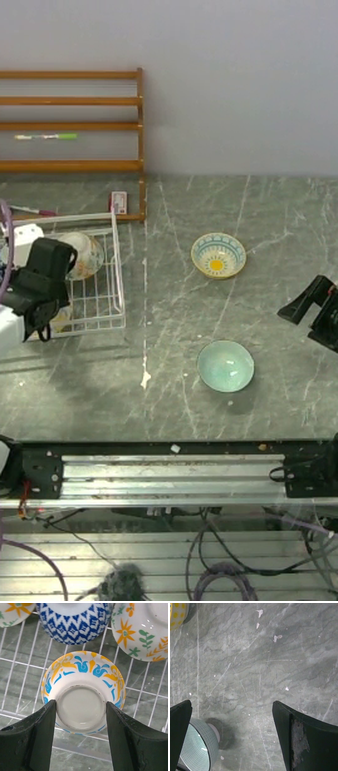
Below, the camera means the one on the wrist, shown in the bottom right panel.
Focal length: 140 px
Which way must you shift to be aligned with the teal bowl at column 201, row 746: left or right? Use a full sentence. Answer: From the hand's current position, the teal bowl at column 201, row 746 is to the left.
How far should I advance the hand so its fingertips are level with the teal bowl at column 201, row 746? Use a full sentence. Answer: Projected onto the approach axis, the distance from the fingertips to the teal bowl at column 201, row 746 comes to 7 millimetres.
